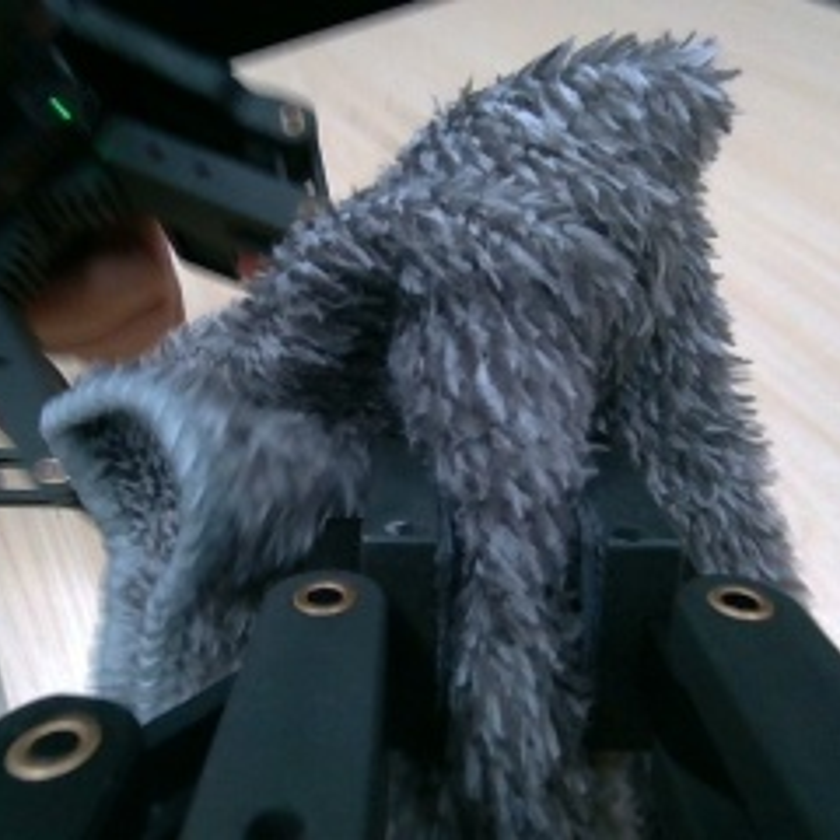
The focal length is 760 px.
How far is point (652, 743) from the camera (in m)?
0.07
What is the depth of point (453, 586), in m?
0.08
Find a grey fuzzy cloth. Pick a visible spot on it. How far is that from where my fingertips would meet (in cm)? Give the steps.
Where the fingertips would meet: pixel (472, 464), depth: about 11.2 cm
Grey fuzzy cloth: pixel (481, 316), depth: about 8.2 cm
Forward = object depth - fingertip depth = 8.2 - 11.2 = -3.0 cm
Right of the fingertips: about -0.1 cm
Down from the fingertips: about -1.8 cm
Distance = sqrt(forward^2 + right^2 + down^2) = sqrt((-3.0)^2 + (-0.1)^2 + (-1.8)^2) = 3.5 cm
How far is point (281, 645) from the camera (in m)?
0.06
